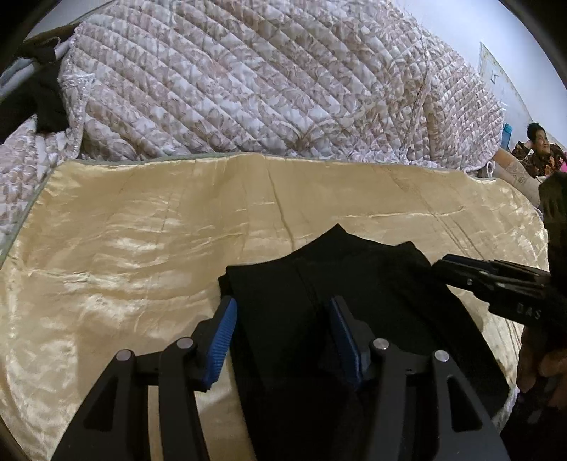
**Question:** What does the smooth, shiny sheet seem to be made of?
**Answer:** It seems to be made of a satin-like fabric.

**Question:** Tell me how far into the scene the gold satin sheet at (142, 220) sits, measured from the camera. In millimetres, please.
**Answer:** approx. 225 mm

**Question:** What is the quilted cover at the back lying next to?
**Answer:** The shiny gold sheet.

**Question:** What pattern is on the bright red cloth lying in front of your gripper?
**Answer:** The cloth is black, not red.

